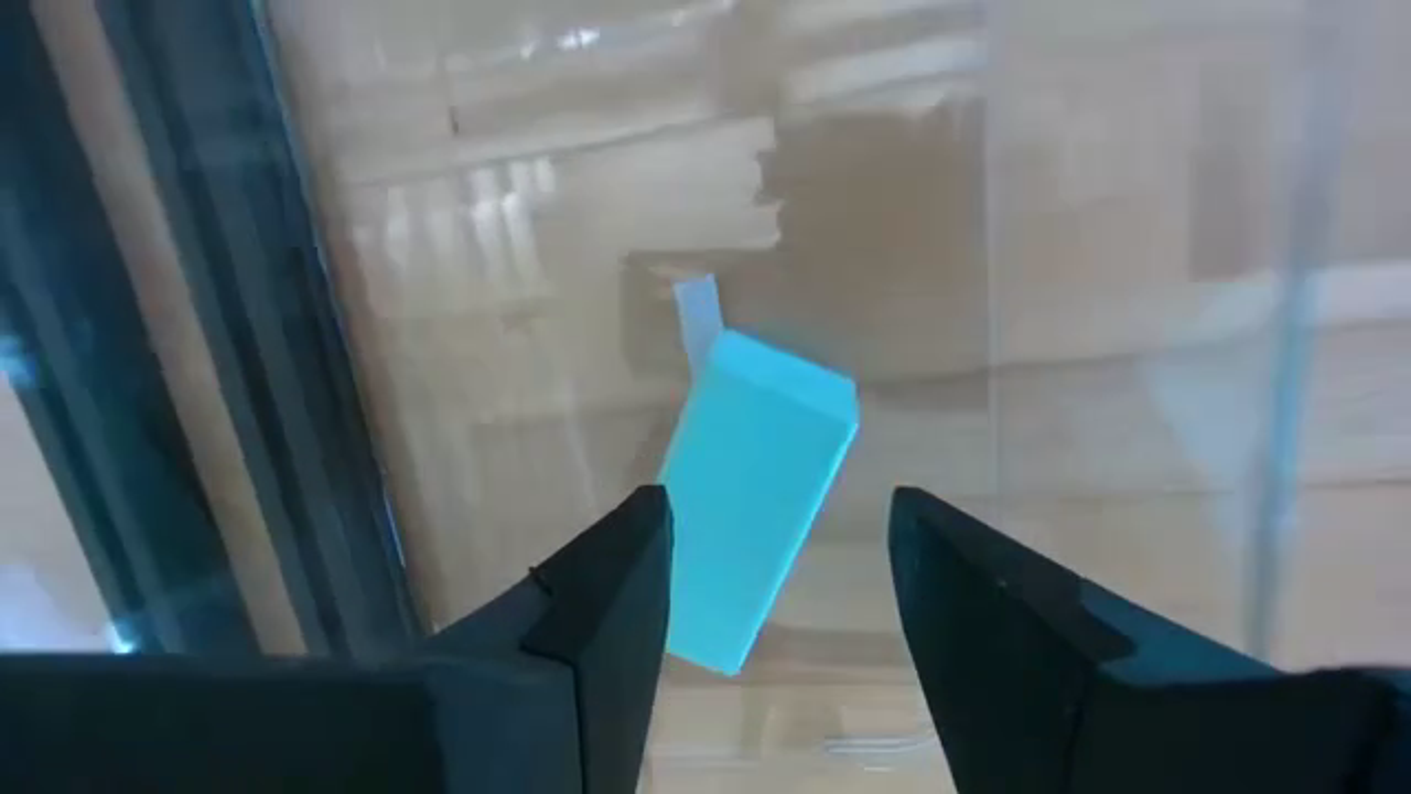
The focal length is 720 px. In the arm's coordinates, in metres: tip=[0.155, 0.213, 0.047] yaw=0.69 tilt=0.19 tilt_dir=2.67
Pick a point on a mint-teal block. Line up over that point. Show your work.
Mint-teal block: pixel (757, 497)
Going straight down, the gripper lands at: (776, 476)
Offset right in the picture ≈ -0.003 m
Offset up in the picture ≈ -0.004 m
Picture right, in the arm's axes = (cos(yaw), sin(yaw)) = (cos(0.69), sin(0.69)) = (0.771, 0.637)
Picture up, in the arm's axes = (-sin(yaw), cos(yaw)) = (-0.637, 0.771)
Move = offset right × picture right + offset up × picture up = -0.003 × (0.771, 0.637) + (-0.004) × (-0.637, 0.771) = (0.000, -0.005) m
New position = tip + move = (0.155, 0.213) + (0.000, -0.005) = (0.155, 0.208) m
Length of the move = √(0.000² + (-0.005)²) = 0.005 m
Lined up before the move (within 0.02 m)? 0.005 < 0.02, so yes
